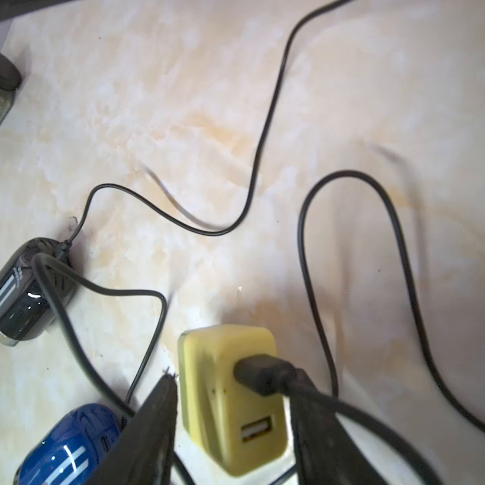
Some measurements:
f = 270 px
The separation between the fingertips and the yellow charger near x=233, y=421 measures 9 mm.
